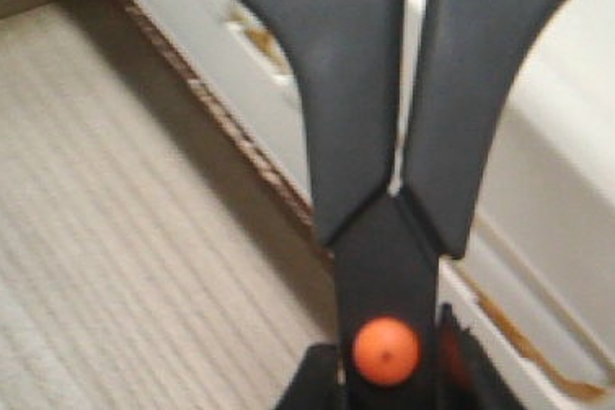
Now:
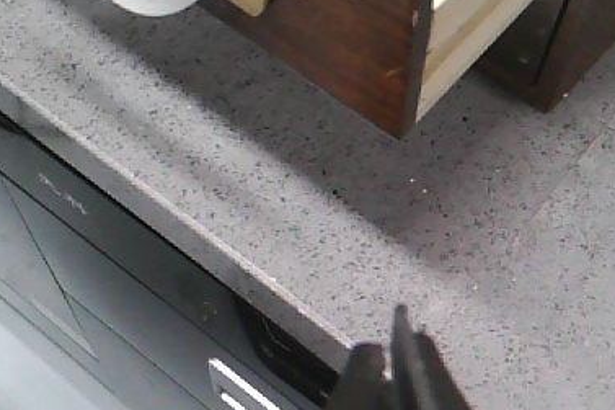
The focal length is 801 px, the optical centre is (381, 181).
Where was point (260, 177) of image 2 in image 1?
out of view
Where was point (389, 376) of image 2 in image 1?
on the gripper
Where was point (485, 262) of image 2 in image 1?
out of view
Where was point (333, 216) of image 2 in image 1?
out of view
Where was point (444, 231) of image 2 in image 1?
out of view
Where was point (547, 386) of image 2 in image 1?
out of view
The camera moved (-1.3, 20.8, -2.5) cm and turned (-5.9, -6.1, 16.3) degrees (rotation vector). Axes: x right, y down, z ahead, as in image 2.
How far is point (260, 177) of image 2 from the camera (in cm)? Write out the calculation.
Match in image 1: out of view, so can't triangulate
Depth ≈ 40.3 cm
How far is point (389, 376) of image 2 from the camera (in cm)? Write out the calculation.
Match in image 1: it moves with the camera, so can't triangulate
Depth ≈ 10.2 cm
